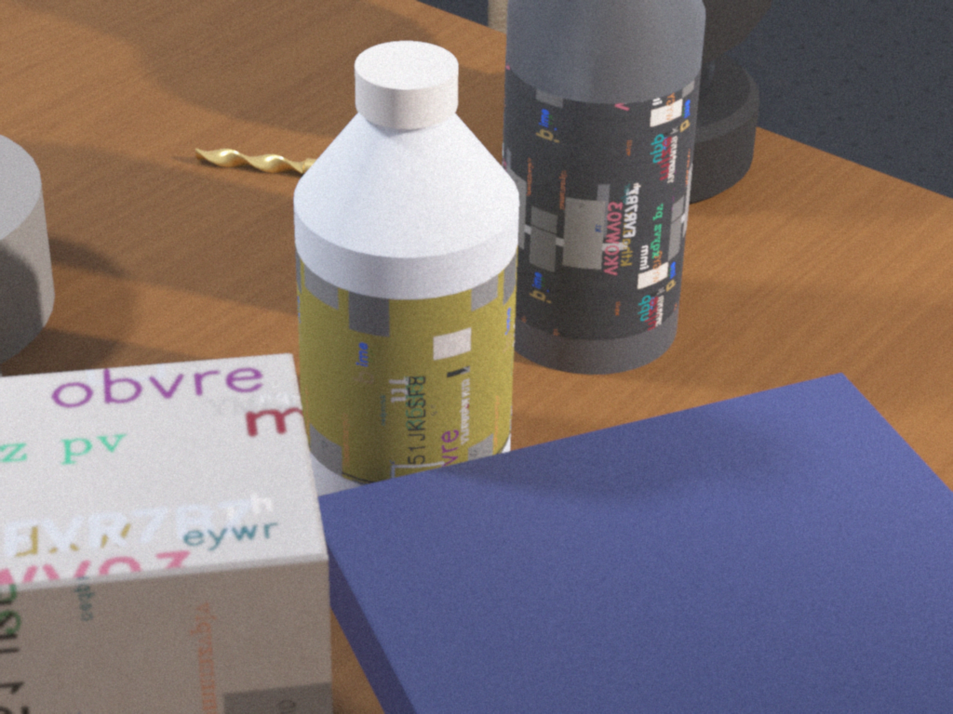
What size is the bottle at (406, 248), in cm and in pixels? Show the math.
Real size ~ 13.4 cm
Opposite edges: (401, 42), (413, 472)
Apparent size = sqrt((413 - 401)**2 + (472 - 42)**2) = 430 px
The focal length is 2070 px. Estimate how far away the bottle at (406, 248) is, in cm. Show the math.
Distance from the camera = focal length * real size / apparent size = 2070 * 13.4 / 430 = 64.5 cm
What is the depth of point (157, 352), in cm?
73.7
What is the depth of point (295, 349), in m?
0.740
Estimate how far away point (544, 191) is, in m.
0.694
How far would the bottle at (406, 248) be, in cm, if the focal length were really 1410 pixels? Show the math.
Distance from the camera = focal length * real size / apparent size = 1410 * 13.4 / 430 = 43.9 cm
